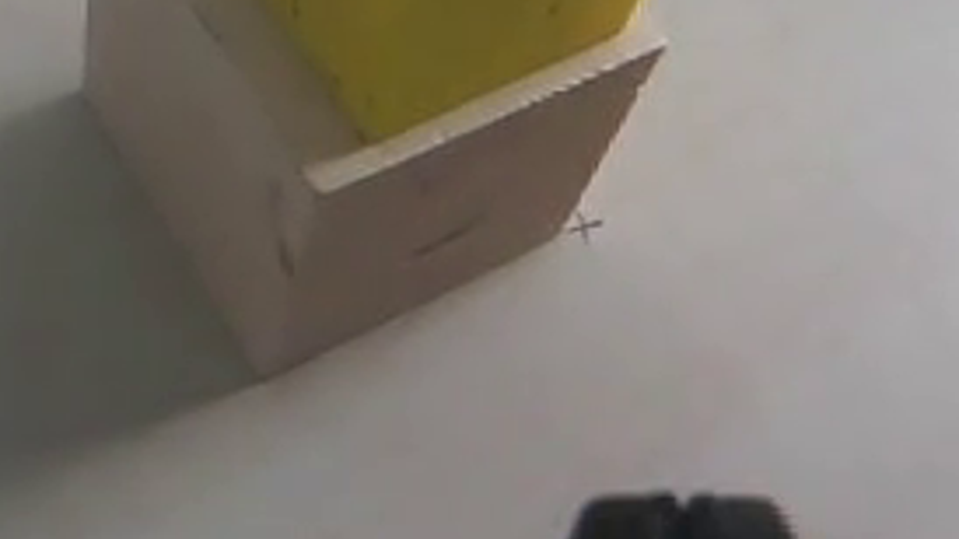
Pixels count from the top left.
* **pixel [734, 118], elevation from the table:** 0.0 centimetres.
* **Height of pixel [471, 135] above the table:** 8.0 centimetres.
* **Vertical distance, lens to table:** 34.1 centimetres.
